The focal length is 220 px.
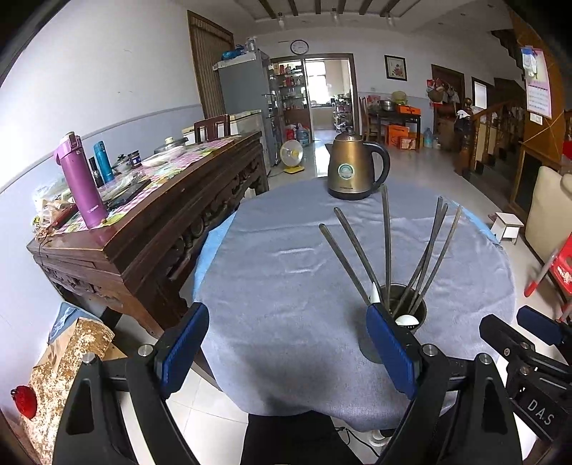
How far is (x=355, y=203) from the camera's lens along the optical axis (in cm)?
66.8

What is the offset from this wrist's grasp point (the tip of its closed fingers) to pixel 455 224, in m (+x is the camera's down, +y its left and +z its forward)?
(-0.060, -0.204, 0.074)

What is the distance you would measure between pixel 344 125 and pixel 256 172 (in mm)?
4296

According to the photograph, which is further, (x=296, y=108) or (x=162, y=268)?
(x=296, y=108)

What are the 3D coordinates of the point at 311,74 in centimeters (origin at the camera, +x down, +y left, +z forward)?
(-367.3, -55.8, 365.2)

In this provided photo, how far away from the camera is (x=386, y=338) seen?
85 millimetres

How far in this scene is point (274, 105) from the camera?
289.6 cm

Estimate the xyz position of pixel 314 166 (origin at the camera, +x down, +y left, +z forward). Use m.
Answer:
(-1.092, -0.402, 2.879)

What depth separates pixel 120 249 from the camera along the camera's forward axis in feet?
0.980

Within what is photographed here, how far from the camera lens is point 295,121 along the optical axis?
4.107 metres

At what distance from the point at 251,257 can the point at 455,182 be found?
298.7cm

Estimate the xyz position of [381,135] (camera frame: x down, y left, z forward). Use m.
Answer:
(-2.215, -1.935, 3.707)

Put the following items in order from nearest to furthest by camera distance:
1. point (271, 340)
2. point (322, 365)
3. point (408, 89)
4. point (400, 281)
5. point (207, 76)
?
1. point (322, 365)
2. point (271, 340)
3. point (400, 281)
4. point (207, 76)
5. point (408, 89)

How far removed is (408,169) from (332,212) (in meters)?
2.661

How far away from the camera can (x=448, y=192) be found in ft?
6.430

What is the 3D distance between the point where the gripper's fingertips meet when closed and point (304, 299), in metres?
0.279

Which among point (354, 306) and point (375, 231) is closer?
point (354, 306)

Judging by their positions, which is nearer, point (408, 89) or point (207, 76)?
point (207, 76)

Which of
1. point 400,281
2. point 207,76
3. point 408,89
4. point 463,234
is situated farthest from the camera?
point 408,89

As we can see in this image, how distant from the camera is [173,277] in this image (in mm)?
460

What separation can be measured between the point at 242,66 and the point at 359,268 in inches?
122.08

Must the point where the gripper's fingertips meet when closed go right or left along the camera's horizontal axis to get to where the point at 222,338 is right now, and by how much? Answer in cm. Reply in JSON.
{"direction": "left", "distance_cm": 10.9}

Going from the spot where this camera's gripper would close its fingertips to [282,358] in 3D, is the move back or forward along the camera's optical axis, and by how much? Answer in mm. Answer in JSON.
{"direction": "forward", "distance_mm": 177}

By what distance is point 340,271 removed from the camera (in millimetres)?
444

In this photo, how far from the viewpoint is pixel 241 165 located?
2.706 feet

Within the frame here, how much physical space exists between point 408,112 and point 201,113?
3463mm

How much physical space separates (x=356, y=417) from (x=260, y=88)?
322.4 cm
